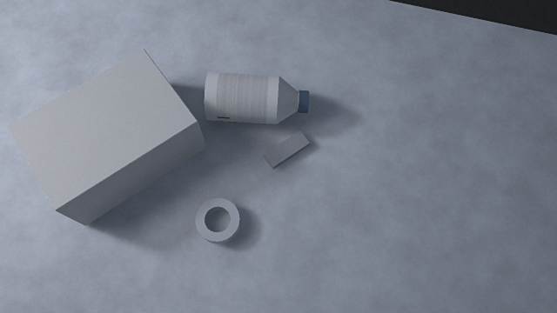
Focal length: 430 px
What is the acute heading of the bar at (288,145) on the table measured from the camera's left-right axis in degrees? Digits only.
36
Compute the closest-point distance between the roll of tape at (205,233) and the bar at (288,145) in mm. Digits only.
72
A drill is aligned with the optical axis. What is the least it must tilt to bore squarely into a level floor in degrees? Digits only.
21
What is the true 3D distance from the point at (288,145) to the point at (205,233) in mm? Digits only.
157
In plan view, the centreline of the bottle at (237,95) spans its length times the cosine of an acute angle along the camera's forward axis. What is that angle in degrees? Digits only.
89
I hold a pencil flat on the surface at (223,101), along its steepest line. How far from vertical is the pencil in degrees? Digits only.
52
